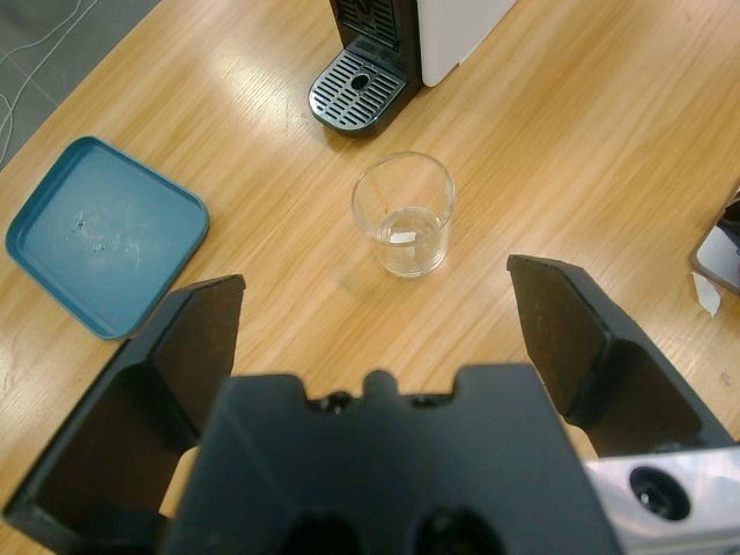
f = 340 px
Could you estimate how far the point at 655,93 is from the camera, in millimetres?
308
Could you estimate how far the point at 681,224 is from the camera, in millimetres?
279
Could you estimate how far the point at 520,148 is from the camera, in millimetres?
318
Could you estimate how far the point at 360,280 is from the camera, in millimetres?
315
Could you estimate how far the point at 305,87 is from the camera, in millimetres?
379
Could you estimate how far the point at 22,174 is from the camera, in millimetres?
428
